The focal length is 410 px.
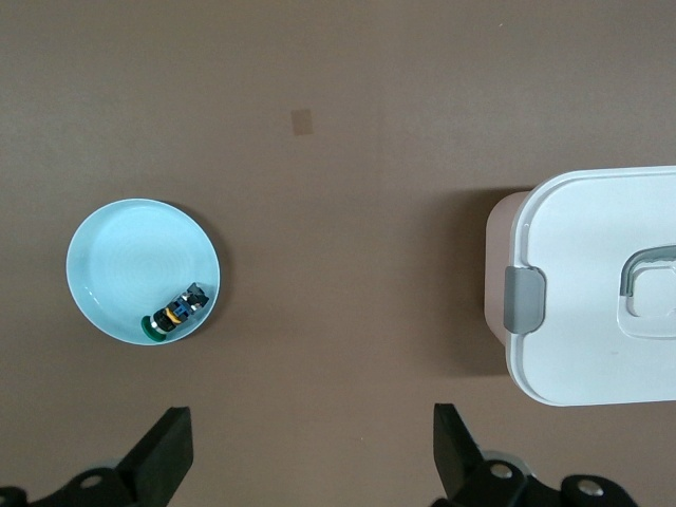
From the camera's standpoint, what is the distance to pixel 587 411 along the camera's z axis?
58.2cm

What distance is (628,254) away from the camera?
0.382 m

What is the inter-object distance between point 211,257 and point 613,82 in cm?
54.3

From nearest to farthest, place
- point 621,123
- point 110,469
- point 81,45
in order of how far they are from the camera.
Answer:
point 110,469, point 81,45, point 621,123

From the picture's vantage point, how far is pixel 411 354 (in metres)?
0.555

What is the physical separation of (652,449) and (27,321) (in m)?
0.889

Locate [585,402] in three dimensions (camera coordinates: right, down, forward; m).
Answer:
(0.245, 0.146, 0.407)

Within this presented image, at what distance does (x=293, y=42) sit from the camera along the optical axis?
0.479 m

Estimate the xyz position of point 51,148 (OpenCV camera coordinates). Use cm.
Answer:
(-34.9, -13.2, 48.8)

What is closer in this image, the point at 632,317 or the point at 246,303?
the point at 632,317

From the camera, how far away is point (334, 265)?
52.8cm

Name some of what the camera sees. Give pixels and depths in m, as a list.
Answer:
- box (592, 286): 0.386 m
- blue plate (117, 265): 0.516 m

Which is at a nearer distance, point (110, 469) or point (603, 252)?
point (110, 469)

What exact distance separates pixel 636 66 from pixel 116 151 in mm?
645

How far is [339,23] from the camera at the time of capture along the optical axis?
0.477m

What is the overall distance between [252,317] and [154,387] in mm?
166

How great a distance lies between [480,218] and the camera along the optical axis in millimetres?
525

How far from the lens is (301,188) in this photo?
50.9cm
